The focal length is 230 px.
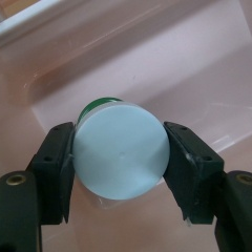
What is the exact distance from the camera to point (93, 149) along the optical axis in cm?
9.0

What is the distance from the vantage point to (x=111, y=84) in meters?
0.20

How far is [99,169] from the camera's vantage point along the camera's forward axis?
92 mm

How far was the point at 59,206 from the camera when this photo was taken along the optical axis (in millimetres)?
73

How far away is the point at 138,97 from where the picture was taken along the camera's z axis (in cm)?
20.9

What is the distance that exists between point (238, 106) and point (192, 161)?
0.580 feet

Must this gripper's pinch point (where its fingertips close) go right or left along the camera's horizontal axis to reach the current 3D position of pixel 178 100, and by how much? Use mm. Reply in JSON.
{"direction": "right", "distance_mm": 52}

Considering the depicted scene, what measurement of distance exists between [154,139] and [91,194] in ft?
0.49

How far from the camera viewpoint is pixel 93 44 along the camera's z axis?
0.627 ft

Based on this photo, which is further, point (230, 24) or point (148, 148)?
point (230, 24)

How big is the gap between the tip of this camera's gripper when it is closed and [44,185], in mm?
49

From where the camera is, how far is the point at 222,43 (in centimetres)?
21.4

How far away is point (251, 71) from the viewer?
0.23 m

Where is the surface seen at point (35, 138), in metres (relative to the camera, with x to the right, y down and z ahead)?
(-0.073, 0.010, 0.176)

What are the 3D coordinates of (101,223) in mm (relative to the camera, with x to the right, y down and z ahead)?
(-24, 93, 215)

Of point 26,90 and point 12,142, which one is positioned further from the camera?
point 26,90

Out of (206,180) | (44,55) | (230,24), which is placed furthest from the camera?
(230,24)

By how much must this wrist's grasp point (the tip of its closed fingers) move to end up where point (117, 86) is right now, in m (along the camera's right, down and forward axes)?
(-0.003, -0.042, 0.089)

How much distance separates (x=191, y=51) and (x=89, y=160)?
0.16 meters

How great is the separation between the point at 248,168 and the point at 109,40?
16.0 centimetres

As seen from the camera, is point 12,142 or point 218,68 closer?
point 12,142

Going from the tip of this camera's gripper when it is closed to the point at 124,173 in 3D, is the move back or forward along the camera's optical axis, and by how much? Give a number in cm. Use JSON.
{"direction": "back", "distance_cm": 2.0}

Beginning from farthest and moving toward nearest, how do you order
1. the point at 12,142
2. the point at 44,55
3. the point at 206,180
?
the point at 44,55 → the point at 12,142 → the point at 206,180

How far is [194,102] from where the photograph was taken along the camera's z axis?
0.726 feet

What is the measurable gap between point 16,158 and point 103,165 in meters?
0.06

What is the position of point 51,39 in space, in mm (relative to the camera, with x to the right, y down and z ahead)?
(-62, -71, 181)

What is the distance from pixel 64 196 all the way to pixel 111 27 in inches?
6.17
